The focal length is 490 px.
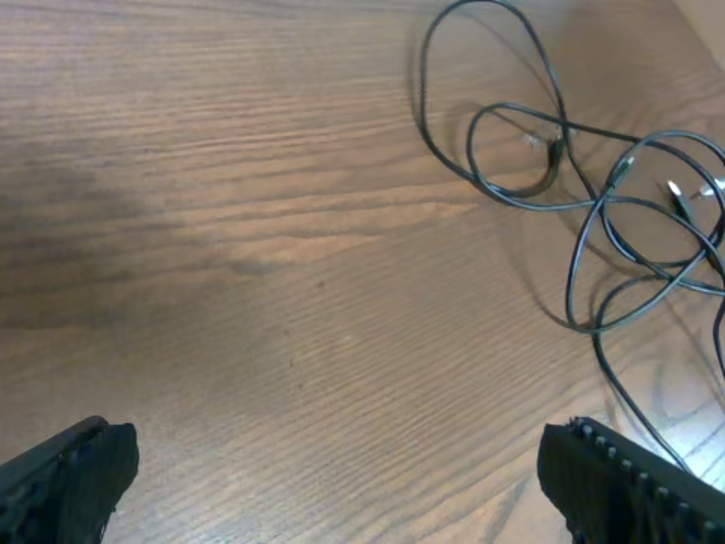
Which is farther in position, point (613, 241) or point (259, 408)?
point (613, 241)

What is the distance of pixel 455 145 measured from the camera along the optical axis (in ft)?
1.34

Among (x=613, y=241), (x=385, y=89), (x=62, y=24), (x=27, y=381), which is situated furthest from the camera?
(x=613, y=241)

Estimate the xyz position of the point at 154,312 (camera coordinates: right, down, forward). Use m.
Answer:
(-0.107, 0.021, 0.248)

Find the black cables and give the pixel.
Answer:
(610, 198)

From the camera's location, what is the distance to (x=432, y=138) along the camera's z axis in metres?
0.40

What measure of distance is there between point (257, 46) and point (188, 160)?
0.12 m

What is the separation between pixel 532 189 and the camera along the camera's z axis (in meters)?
0.43

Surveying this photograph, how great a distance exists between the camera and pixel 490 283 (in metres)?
0.37

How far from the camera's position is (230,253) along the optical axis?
280 mm

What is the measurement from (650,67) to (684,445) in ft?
1.61

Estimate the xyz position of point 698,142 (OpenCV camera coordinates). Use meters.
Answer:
(0.424, -0.163, 0.633)

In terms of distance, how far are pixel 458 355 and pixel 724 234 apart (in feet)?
1.36

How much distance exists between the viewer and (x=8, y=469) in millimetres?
68

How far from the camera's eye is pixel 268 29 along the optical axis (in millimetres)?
361

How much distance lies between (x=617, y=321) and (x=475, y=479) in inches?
8.00

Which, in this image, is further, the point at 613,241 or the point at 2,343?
the point at 613,241

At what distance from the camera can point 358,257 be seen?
321 millimetres
